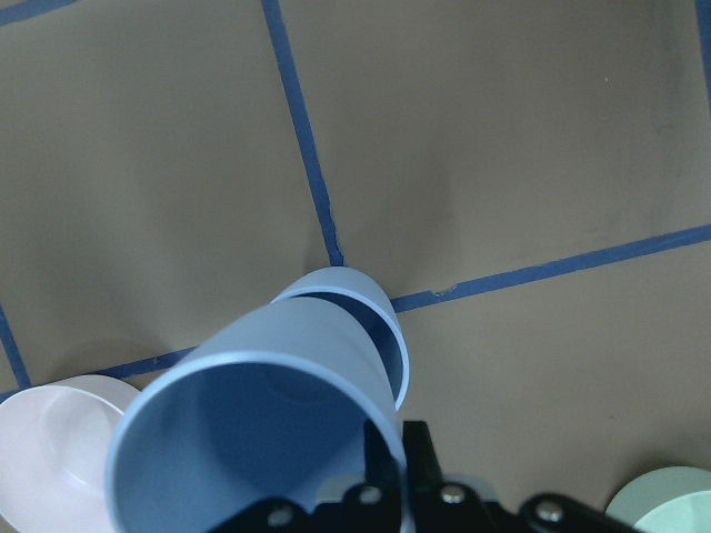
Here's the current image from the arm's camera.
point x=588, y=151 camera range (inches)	12.2
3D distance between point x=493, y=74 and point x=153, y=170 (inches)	8.5
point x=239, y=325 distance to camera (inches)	6.6
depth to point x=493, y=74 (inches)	12.0
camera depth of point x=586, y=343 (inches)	13.1
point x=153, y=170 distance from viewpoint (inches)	12.9
